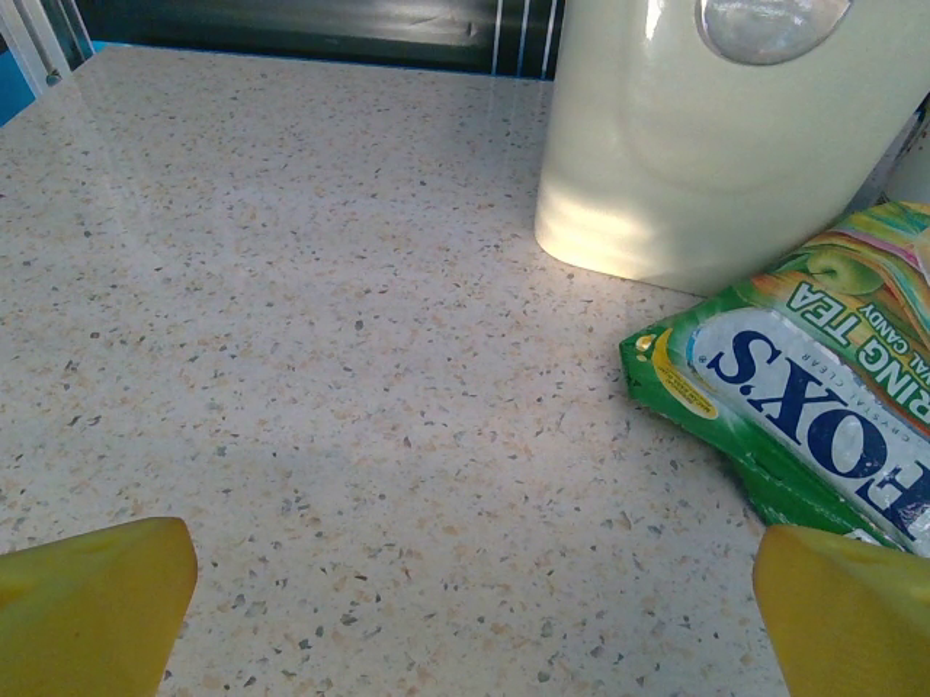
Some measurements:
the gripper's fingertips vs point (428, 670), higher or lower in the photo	higher
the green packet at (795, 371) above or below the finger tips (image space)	above
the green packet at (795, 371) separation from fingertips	14.1 cm
